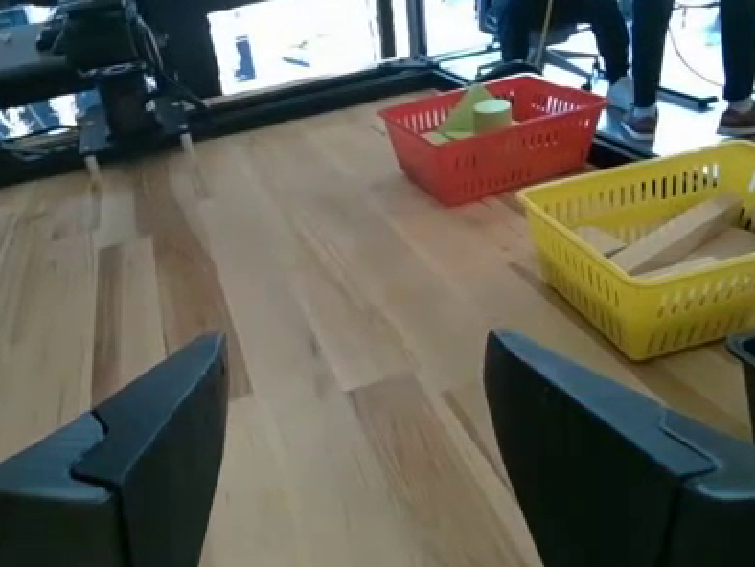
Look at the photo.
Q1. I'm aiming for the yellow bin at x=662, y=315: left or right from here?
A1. right

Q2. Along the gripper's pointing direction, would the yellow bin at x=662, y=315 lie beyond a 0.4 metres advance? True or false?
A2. false

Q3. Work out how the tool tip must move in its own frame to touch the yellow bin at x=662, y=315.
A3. 0.159 metres right, 0.074 metres down, 0.166 metres forward

